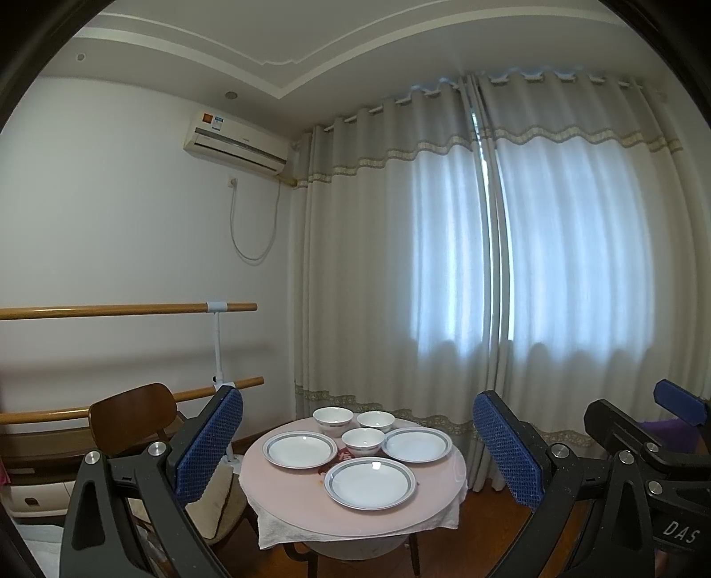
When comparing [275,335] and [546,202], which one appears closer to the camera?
[546,202]

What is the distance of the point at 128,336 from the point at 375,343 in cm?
151.5

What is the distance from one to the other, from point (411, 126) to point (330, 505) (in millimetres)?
2107

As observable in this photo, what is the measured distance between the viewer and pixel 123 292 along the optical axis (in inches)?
44.88

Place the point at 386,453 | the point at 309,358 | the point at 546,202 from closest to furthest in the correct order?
the point at 386,453 → the point at 546,202 → the point at 309,358

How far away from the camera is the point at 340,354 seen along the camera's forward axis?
1.88 m

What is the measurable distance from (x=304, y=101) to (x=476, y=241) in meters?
1.67

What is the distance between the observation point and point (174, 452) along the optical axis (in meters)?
0.07

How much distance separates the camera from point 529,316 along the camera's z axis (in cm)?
122.3

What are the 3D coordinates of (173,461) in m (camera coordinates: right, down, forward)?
(-0.057, 0.045, 0.063)

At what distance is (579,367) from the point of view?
107.2cm

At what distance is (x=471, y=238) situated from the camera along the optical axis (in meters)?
1.39

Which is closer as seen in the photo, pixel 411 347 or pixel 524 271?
pixel 524 271

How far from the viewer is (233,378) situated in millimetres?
1835

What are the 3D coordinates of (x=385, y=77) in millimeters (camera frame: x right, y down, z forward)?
(200, -1676, 1409)

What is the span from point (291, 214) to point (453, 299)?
1.55m

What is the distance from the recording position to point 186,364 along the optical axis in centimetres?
151.1

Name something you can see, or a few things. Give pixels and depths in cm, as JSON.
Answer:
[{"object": "round table", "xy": [284, 502], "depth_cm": 47.2}]
